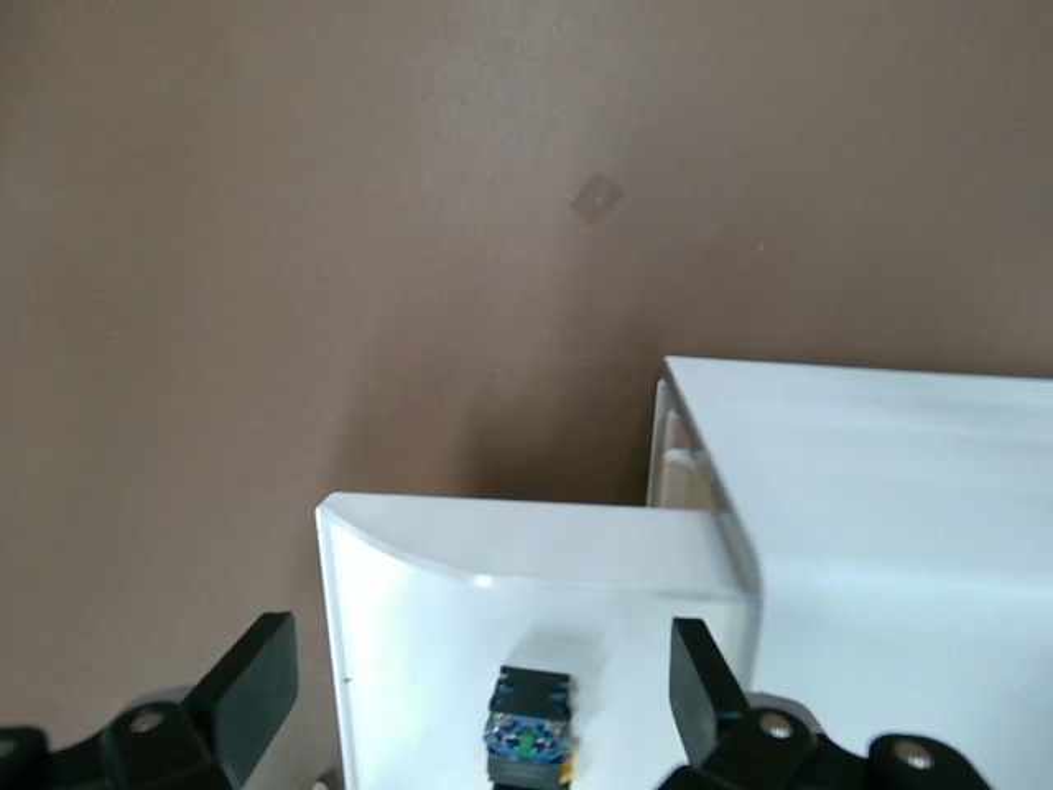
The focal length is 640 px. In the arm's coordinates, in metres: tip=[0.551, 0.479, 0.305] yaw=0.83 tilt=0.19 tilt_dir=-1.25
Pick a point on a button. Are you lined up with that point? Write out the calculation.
Button: at (530, 731)
Where the gripper would land: (551, 360)
Gap right in the image ≈ 0.005 m (measured in the arm's xy plane; from this camera angle, the point appears left of the landing spot)
Gap up in the image ≈ -0.103 m
Image right, in the arm's axes = (cos(yaw), sin(yaw)) = (cos(0.83), sin(0.83)) = (0.675, 0.738)
Image up, in the arm's axes = (-sin(yaw), cos(yaw)) = (-0.738, 0.675)
Move = gap right · image right + gap up · image up = 0.005 · (0.675, 0.738) + (-0.103) · (-0.738, 0.675) = (0.079, -0.066) m
Goal = tip + move = (0.551, 0.479) + (0.079, -0.066) = (0.630, 0.413) m
Length of the move = √(0.079² + (-0.066)²) = 0.103 m
Lined up (within 0.02 m)? 0.103 ≥ 0.02, so no
